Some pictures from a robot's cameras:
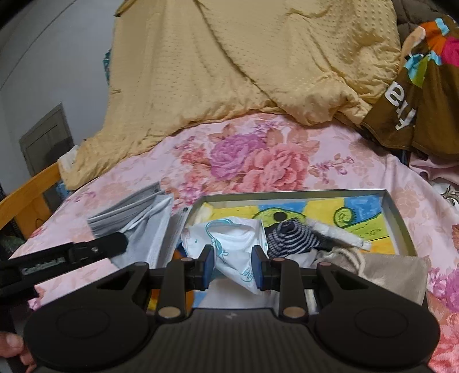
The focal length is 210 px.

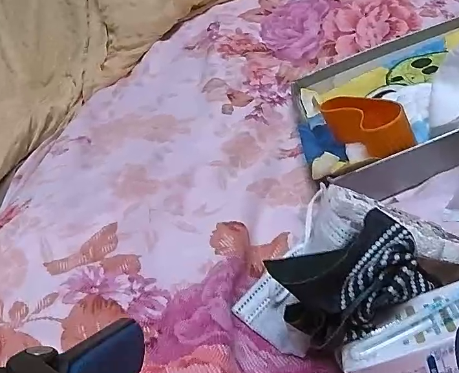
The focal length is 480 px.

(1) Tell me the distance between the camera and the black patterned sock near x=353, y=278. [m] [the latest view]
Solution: 0.22 metres.
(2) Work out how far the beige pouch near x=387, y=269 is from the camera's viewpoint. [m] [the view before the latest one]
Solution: 0.17 metres.
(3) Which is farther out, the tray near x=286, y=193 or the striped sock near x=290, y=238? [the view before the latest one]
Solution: The tray.
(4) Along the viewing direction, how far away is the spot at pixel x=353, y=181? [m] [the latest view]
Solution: 0.37 metres.
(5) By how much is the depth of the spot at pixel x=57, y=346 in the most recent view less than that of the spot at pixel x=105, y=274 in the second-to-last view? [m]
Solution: 0.05 metres.
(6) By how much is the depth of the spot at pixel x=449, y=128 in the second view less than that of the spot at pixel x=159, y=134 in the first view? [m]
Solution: 0.22 metres.
